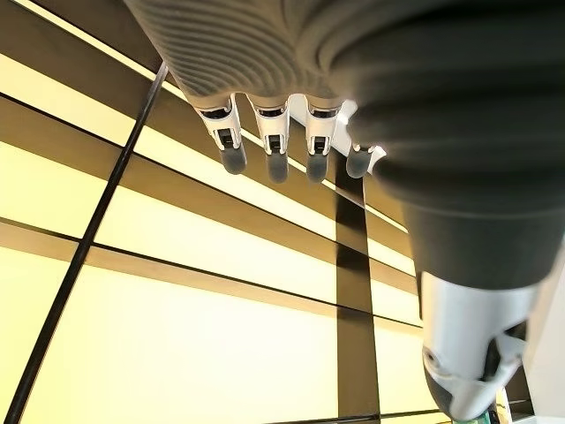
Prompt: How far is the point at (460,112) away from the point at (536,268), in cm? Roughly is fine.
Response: That's roughly 5 centimetres.

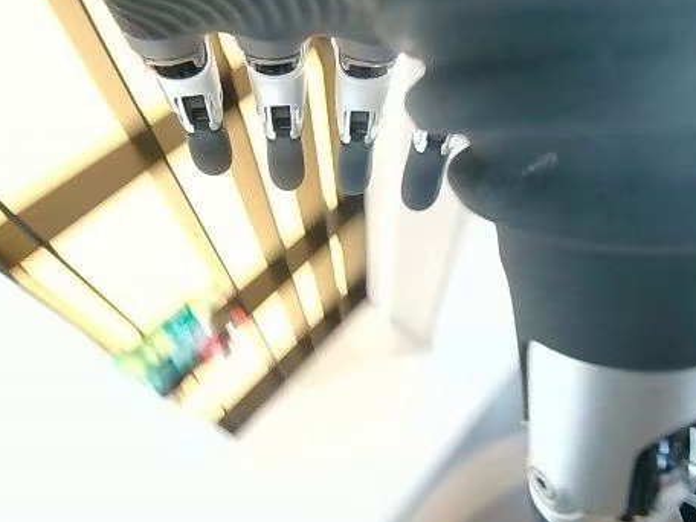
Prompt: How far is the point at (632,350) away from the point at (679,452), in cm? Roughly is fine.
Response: That's roughly 3 centimetres.

